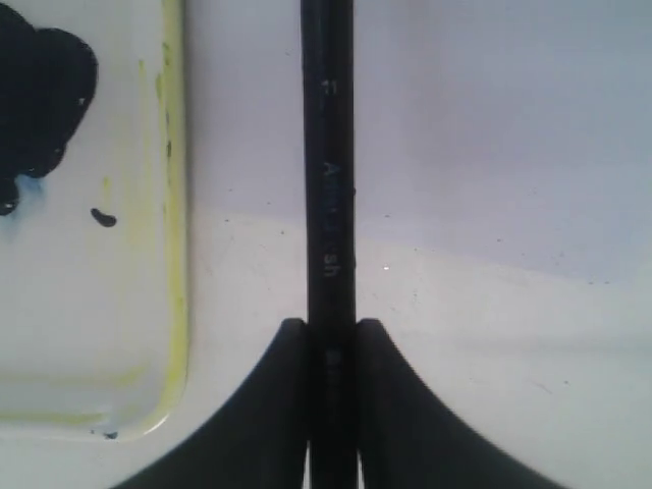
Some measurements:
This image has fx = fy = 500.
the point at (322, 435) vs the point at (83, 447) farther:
The point at (83, 447).
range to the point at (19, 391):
205 mm.
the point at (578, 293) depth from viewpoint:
181 mm.
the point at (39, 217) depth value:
193 mm.
